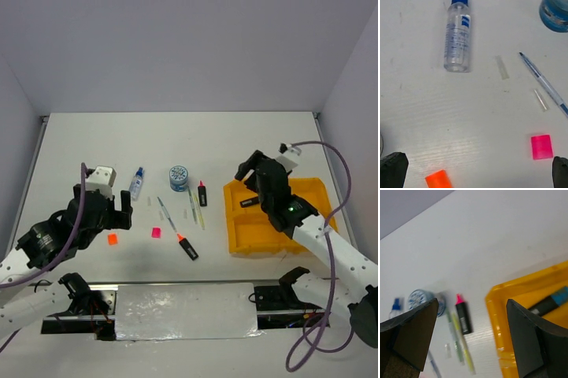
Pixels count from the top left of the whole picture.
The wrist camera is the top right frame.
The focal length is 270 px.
Input: How wide must the gripper open to fit around the pink cube at (541, 146)? Roughly is fine.
Output: 1 inch.
Input: How far off is the pink cube at (541, 146) from whoever took this picture? Roughly is fine.
Output: 14 inches.
